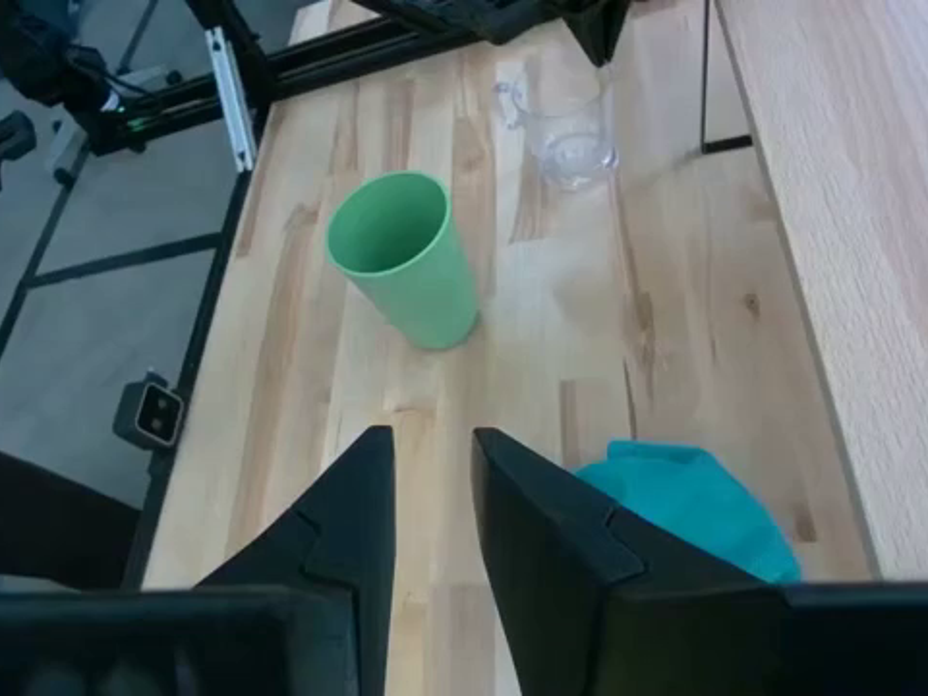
Where would you grab the teal cloth at pixel (667, 482), its right or left side, to pull it in toward the middle of the image?

left

Which side edge, right or left, would the teal cloth at pixel (667, 482) leave the frame through if it took the shortest horizontal path out?

right

